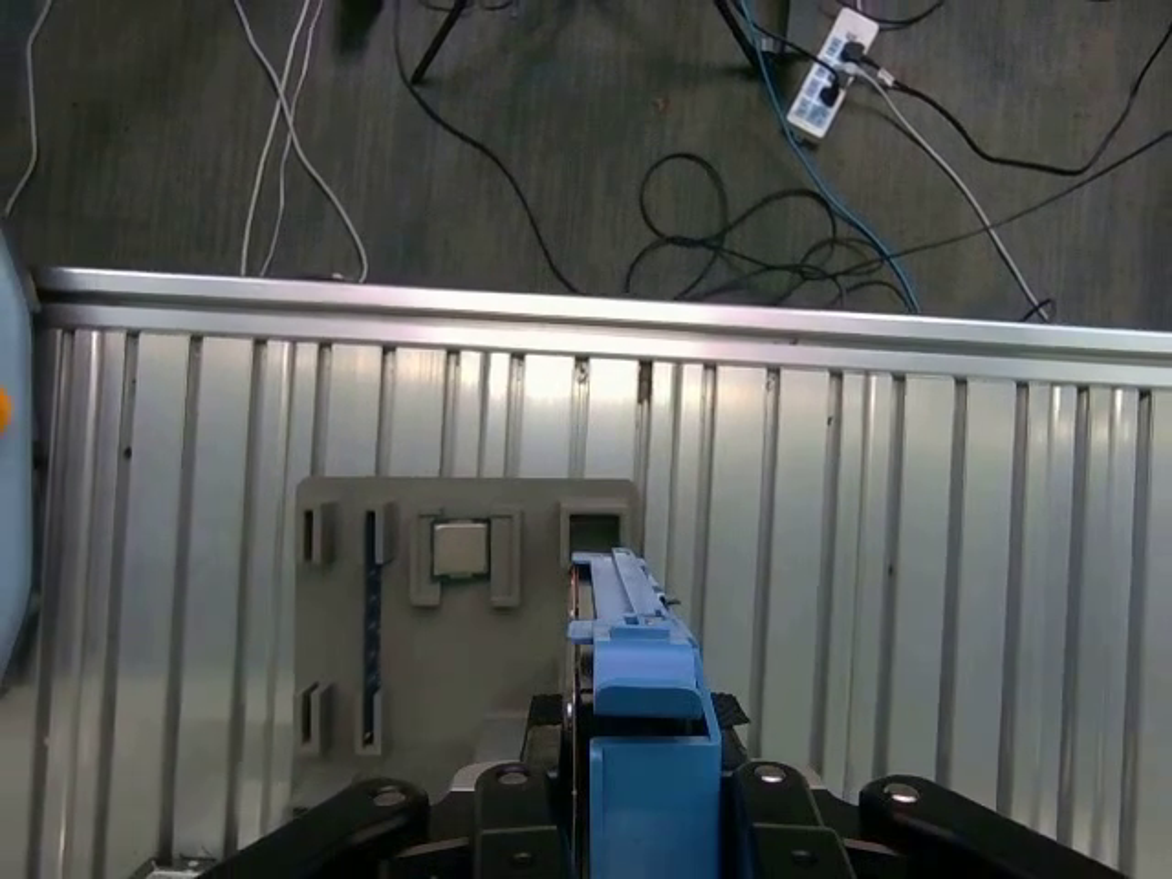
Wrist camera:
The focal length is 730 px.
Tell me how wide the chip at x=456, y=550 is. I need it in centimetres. About 3.2 centimetres.
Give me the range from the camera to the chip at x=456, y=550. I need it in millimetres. About 431 millimetres.
